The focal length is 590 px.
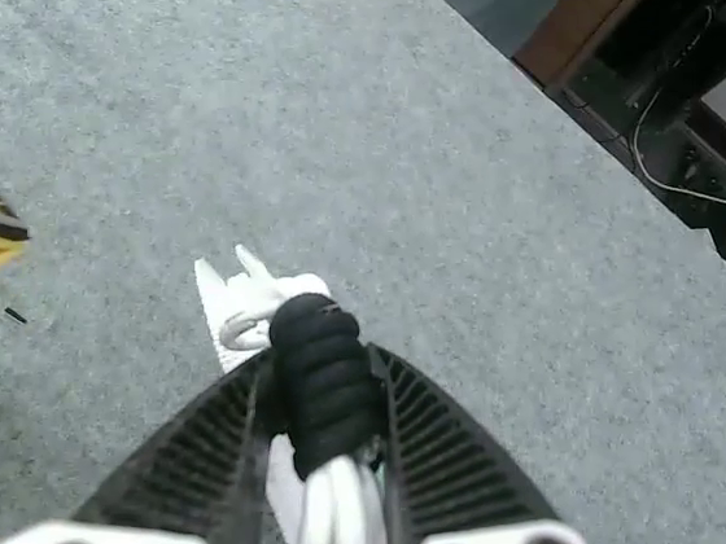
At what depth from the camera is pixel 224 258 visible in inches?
14.84

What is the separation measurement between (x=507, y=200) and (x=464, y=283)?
0.085 m

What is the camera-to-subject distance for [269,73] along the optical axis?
0.442 meters

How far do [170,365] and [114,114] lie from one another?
0.175m

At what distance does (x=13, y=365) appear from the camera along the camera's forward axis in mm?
320

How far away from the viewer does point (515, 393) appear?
396 mm

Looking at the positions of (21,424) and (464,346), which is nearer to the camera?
(21,424)

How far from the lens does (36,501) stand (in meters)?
0.300

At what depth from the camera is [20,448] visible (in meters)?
0.307

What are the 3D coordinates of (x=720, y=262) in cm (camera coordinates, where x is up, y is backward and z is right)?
(0.8, -49.4, 29.8)

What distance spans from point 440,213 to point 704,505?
0.271 m

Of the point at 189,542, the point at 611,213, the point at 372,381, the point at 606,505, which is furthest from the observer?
the point at 611,213

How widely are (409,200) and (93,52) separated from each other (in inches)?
9.49

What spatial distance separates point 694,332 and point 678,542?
0.157 m

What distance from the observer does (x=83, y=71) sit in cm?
39.9

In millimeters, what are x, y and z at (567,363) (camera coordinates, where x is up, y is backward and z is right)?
(-64, -416, 144)

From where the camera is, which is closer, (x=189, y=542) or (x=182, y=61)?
(x=189, y=542)

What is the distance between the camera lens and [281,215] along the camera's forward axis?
39.9 centimetres

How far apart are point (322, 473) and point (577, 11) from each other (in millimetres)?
1562

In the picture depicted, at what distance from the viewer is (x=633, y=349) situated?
43.7 centimetres

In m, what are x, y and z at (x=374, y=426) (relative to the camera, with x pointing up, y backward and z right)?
(-0.031, -0.116, 0.002)

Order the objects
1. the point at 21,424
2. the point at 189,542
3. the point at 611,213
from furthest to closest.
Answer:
the point at 611,213 → the point at 21,424 → the point at 189,542

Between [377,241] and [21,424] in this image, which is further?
[377,241]
